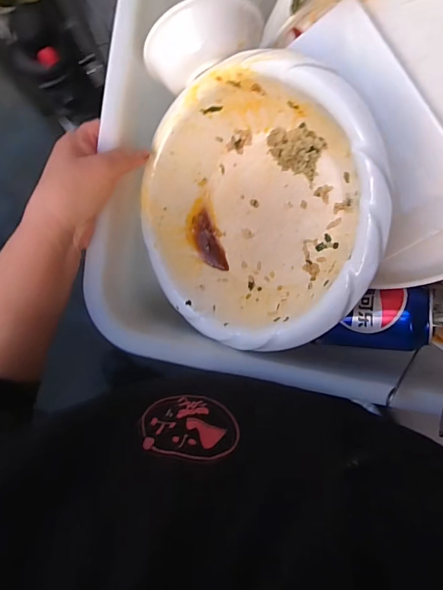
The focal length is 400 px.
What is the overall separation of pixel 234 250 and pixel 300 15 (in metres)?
0.23

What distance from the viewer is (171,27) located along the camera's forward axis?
34.4 cm

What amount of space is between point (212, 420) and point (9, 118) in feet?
4.60

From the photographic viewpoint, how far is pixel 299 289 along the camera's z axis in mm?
369

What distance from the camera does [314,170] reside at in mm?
350

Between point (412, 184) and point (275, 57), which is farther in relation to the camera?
point (412, 184)

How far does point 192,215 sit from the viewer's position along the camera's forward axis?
42.7cm

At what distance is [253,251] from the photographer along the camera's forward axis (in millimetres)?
401

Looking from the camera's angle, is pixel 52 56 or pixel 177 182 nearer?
pixel 177 182

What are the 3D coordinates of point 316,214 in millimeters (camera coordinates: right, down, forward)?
(84, -71, 356)

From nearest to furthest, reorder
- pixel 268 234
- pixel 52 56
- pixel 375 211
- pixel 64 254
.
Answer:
pixel 375 211, pixel 64 254, pixel 268 234, pixel 52 56

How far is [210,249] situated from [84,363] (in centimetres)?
102.4

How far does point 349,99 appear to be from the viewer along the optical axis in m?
0.28

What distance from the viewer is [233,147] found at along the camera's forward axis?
1.292 feet

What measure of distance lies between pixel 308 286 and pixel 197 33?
0.24 metres

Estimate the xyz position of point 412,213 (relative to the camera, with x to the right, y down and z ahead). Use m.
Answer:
(0.164, -0.070, 0.345)

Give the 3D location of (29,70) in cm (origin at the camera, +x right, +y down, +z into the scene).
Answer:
(-50.9, -59.6, 106.7)

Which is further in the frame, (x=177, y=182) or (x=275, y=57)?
(x=177, y=182)

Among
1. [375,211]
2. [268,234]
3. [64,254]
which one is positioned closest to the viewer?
[375,211]

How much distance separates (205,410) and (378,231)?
0.570 feet

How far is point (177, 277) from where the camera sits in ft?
1.34

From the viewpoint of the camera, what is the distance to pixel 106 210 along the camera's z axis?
359 mm

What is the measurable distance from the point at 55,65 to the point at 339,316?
1.06 metres
